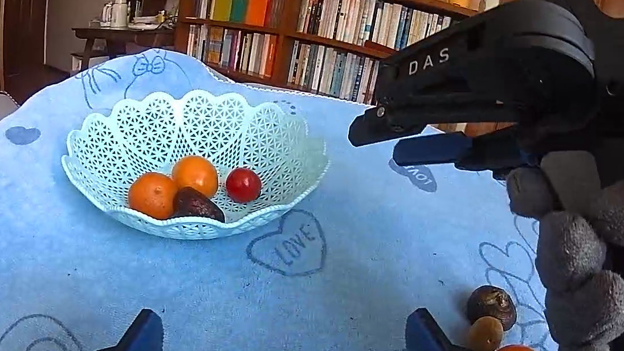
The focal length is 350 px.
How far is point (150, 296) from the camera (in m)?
0.200
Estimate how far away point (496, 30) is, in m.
0.081
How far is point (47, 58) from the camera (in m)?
3.917
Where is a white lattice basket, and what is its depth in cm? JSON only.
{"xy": [143, 136], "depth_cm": 32.5}
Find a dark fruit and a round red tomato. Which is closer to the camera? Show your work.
Dark fruit: at (492, 301), depth: about 21.6 cm
Round red tomato: at (242, 185), depth: about 28.5 cm
Compare the depths: 21.6 < 28.5
Closer to the camera: dark fruit
